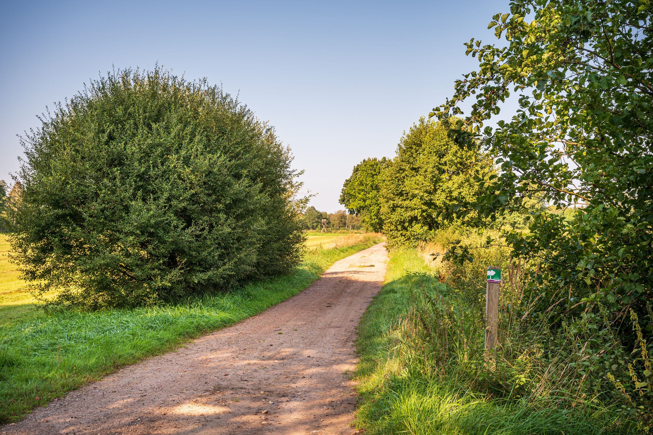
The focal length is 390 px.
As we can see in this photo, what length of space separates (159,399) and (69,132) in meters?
8.82

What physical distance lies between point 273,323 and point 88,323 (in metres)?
4.12

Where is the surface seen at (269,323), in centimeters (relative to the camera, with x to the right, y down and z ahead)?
(-148, 273, 1017)

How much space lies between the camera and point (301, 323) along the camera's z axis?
10203 millimetres

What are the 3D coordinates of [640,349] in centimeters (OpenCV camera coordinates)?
(313, 132, 393)

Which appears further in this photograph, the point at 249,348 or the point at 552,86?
the point at 249,348

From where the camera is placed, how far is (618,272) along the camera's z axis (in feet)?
12.2

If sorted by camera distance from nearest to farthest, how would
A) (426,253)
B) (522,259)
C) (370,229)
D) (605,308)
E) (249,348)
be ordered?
(605,308) → (522,259) → (249,348) → (426,253) → (370,229)

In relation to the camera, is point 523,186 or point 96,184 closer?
point 523,186

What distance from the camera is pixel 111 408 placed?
4965 mm

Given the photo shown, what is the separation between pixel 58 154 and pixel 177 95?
171 inches

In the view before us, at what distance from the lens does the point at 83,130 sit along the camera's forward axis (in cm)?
1054

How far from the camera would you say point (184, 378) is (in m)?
6.06

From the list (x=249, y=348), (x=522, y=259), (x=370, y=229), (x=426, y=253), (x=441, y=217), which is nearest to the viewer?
(x=441, y=217)

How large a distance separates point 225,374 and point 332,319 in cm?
461

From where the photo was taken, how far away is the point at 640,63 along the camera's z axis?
3.46m

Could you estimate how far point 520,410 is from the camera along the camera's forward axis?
3619mm

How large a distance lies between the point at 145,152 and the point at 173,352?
19.2 ft

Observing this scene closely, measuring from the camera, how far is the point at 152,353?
7.32 m

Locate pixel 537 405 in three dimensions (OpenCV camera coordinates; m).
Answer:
(1.98, 1.76, 3.70)

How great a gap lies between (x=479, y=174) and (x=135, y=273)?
837cm

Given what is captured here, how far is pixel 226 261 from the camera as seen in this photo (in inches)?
456

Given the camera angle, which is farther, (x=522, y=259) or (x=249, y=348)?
(x=249, y=348)
